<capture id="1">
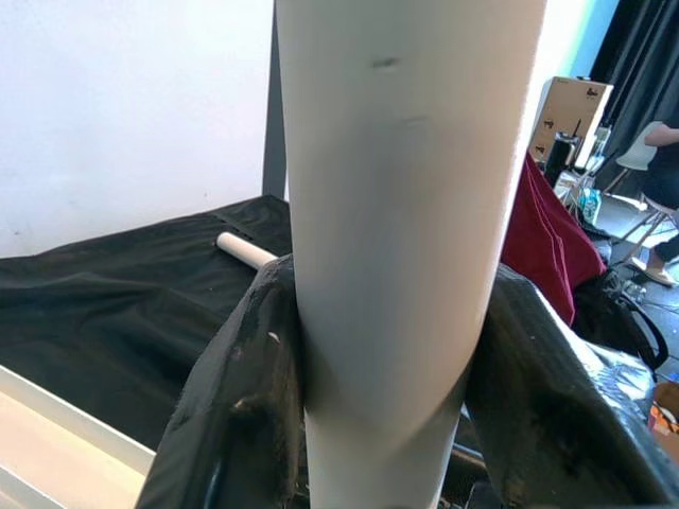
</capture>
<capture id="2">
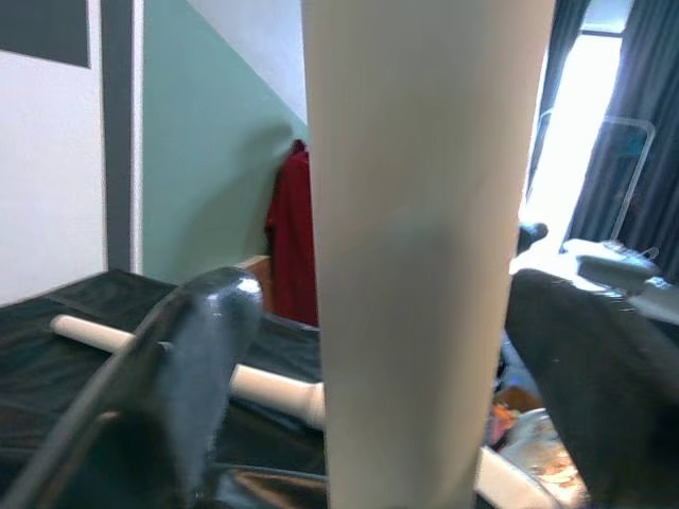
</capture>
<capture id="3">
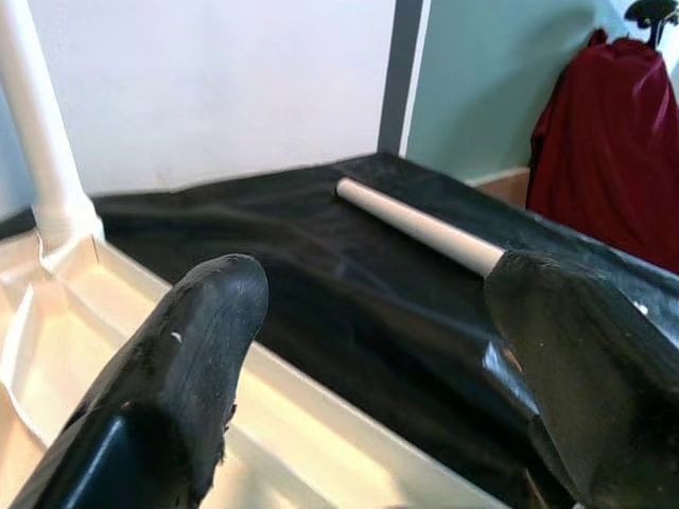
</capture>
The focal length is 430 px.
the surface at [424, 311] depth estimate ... 0.39 m.
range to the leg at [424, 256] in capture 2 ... 0.07 m.
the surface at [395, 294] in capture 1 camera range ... 0.06 m.
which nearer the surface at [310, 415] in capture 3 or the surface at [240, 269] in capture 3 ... The surface at [240, 269] in capture 3.
